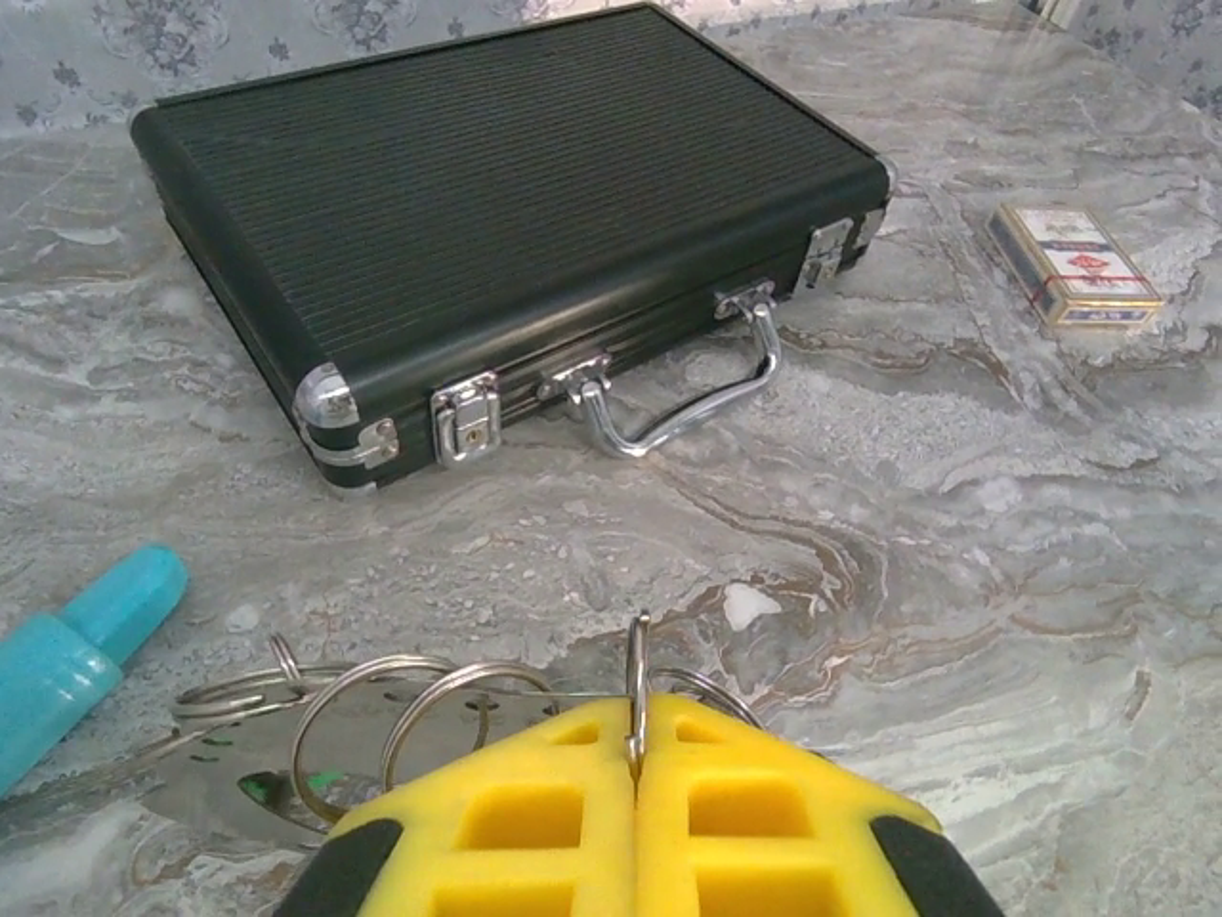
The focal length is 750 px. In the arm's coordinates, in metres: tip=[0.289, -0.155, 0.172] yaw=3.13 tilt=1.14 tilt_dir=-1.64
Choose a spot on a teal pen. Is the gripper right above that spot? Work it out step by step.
Teal pen: pixel (77, 640)
Where the gripper would land: below the picture
Error right in the picture ≈ -0.150 m
Error up in the picture ≈ 0.064 m
Picture right, in the arm's axes = (cos(yaw), sin(yaw)) = (cos(3.13), sin(3.13)) = (-1.000, 0.012)
Picture up, in the arm's axes = (-sin(yaw), cos(yaw)) = (-0.012, -1.000)
Move = error right · picture right + error up · picture up = -0.150 · (-1.000, 0.012) + 0.064 · (-0.012, -1.000) = (0.149, -0.066) m
New position = tip + move = (0.289, -0.155) + (0.149, -0.066) = (0.438, -0.221) m
Length of the move = √(0.149² + (-0.066)²) = 0.163 m
Lined up (within 0.02 m)? 0.163 ≥ 0.02, so no
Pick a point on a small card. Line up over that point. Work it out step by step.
Small card: pixel (1079, 268)
Where the gripper would land: below the picture
Error right in the picture ≈ 0.261 m
Error up in the picture ≈ 0.309 m
Picture right, in the arm's axes = (cos(yaw), sin(yaw)) = (cos(3.13), sin(3.13)) = (-1.000, 0.012)
Picture up, in the arm's axes = (-sin(yaw), cos(yaw)) = (-0.012, -1.000)
Move = error right · picture right + error up · picture up = 0.261 · (-1.000, 0.012) + 0.309 · (-0.012, -1.000) = (-0.265, -0.306) m
New position = tip + move = (0.289, -0.155) + (-0.265, -0.306) = (0.024, -0.461) m
Length of the move = √((-0.265)² + (-0.306)²) = 0.405 m
Lined up before the move (within 0.02 m)? 0.405 ≥ 0.02, so no
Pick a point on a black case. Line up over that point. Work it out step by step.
Black case: pixel (497, 211)
Where the gripper would land: below the picture
Error right in the picture ≈ -0.045 m
Error up in the picture ≈ 0.238 m
Picture right, in the arm's axes = (cos(yaw), sin(yaw)) = (cos(3.13), sin(3.13)) = (-1.000, 0.012)
Picture up, in the arm's axes = (-sin(yaw), cos(yaw)) = (-0.012, -1.000)
Move = error right · picture right + error up · picture up = -0.045 · (-1.000, 0.012) + 0.238 · (-0.012, -1.000) = (0.042, -0.239) m
New position = tip + move = (0.289, -0.155) + (0.042, -0.239) = (0.331, -0.394) m
Length of the move = √(0.042² + (-0.239)²) = 0.243 m
Lined up before the move (within 0.02 m)? 0.243 ≥ 0.02, so no
